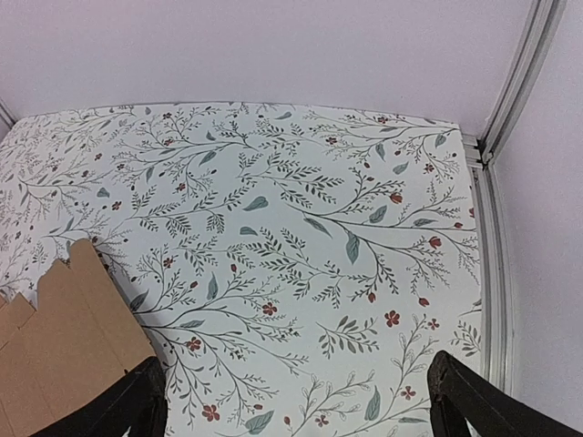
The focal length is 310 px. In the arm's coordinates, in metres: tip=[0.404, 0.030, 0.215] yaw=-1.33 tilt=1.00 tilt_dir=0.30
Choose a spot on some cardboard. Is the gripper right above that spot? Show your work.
Cardboard: pixel (66, 350)
Going straight down, the gripper lands at: (315, 387)
Error right in the picture ≈ -0.312 m
Error up in the picture ≈ 0.015 m
Picture right, in the arm's axes = (cos(yaw), sin(yaw)) = (cos(-1.33), sin(-1.33)) = (0.238, -0.971)
Picture up, in the arm's axes = (-sin(yaw), cos(yaw)) = (0.971, 0.238)
Move = error right × picture right + error up × picture up = -0.312 × (0.238, -0.971) + 0.015 × (0.971, 0.238) = (-0.060, 0.307) m
Goal = tip + move = (0.404, 0.030) + (-0.060, 0.307) = (0.344, 0.337) m
Length of the move = √((-0.060)² + 0.307²) = 0.313 m
Lined up (within 0.02 m)? 0.313 ≥ 0.02, so no
